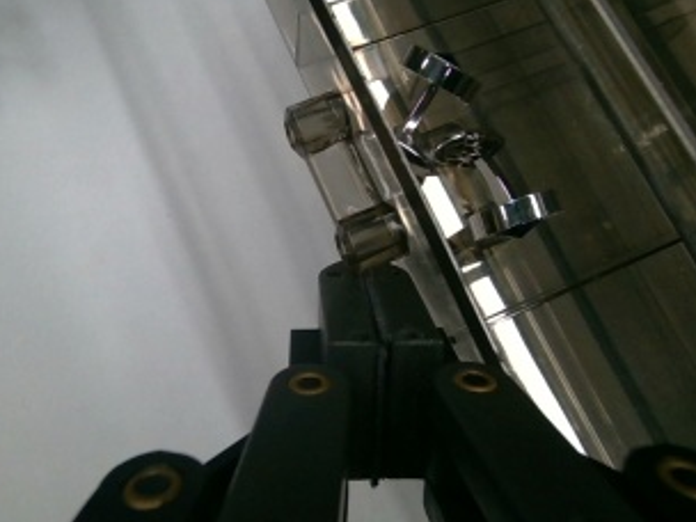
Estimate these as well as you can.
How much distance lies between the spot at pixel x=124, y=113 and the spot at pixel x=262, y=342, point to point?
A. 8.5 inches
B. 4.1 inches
B
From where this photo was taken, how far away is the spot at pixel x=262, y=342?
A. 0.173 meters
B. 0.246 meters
A
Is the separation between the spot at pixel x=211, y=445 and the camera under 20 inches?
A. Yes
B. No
A
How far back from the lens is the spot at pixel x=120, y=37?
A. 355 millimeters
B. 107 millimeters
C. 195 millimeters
C
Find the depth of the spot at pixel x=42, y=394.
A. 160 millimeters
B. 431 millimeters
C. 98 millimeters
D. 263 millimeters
A
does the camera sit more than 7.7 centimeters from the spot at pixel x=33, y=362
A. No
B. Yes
B
